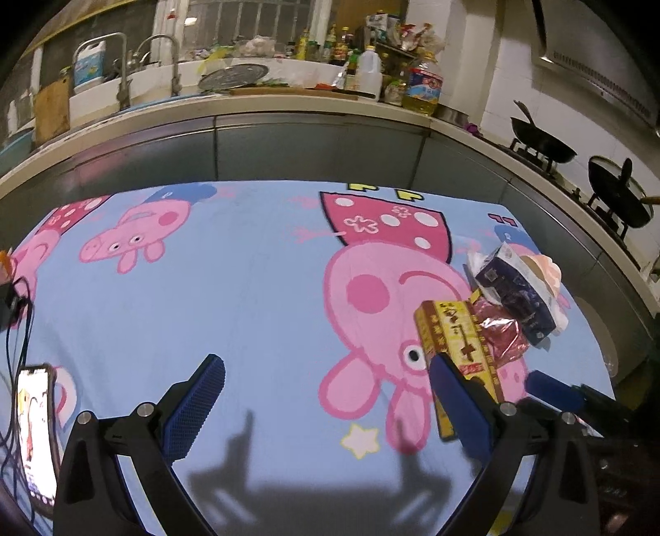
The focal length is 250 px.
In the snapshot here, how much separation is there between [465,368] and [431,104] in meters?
1.203

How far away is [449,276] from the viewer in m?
0.285

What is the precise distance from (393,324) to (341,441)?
11.5cm

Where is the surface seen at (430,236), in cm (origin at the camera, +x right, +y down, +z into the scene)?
(14.8, -6.7, 33.5)

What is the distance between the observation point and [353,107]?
2.042ft

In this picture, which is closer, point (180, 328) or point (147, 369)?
point (147, 369)

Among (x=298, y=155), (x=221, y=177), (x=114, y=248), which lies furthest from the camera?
(x=298, y=155)

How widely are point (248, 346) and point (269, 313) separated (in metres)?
0.037

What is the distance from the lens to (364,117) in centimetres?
67.1

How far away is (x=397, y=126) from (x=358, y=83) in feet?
0.940

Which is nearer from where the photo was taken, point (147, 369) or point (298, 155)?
point (147, 369)

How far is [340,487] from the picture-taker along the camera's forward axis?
0.131 m

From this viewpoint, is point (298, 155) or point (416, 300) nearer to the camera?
point (416, 300)

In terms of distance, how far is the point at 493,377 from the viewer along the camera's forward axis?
17.2 centimetres

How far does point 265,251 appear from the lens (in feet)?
0.891

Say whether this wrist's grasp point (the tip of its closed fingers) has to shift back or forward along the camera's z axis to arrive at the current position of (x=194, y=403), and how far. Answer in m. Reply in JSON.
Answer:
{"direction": "back", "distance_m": 0.050}

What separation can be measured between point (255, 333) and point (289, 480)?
12.1 centimetres

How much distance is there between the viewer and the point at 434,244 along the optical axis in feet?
1.068

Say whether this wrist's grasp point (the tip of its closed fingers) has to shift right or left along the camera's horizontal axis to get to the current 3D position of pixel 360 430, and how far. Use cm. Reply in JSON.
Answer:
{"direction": "right", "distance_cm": 2.6}

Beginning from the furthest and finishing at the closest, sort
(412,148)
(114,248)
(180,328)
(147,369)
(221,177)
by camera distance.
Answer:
(412,148)
(221,177)
(114,248)
(180,328)
(147,369)

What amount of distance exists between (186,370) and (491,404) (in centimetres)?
19.8

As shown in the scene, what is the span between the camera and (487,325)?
22.3 centimetres

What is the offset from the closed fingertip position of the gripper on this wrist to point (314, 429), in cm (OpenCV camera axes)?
(-0.8, 6.9, 2.7)

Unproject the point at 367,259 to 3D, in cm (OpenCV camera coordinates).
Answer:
(4.7, -2.7, 28.2)

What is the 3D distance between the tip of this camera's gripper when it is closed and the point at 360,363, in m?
0.079

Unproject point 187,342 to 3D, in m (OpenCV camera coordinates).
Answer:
(-0.116, 0.049, 0.185)

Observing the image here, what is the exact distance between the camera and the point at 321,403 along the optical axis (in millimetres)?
172
